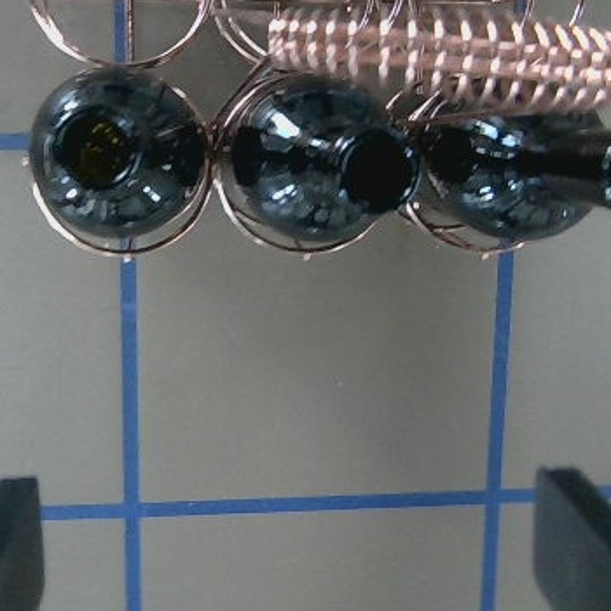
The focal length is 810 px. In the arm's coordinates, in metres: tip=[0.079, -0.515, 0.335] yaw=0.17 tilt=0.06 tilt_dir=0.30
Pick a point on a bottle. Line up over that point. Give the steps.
Bottle: at (119, 149)
Where the gripper would land: (212, 240)
Gap right in the image: about -0.036 m
Gap up in the image: about 0.065 m
Image right, in the arm's axes = (cos(yaw), sin(yaw)) = (cos(0.17), sin(0.17)) = (0.986, 0.169)
Image up, in the arm's axes = (-sin(yaw), cos(yaw)) = (-0.169, 0.986)
Move = gap right * image right + gap up * image up = -0.036 * (0.986, 0.169) + 0.065 * (-0.169, 0.986) = (-0.046, 0.058) m
New position = tip + move = (0.079, -0.515) + (-0.046, 0.058) = (0.033, -0.457) m
Length of the move = sqrt((-0.046)^2 + 0.058^2) = 0.074 m
Already lined up (within 0.02 m)? 0.074 >= 0.02, so no
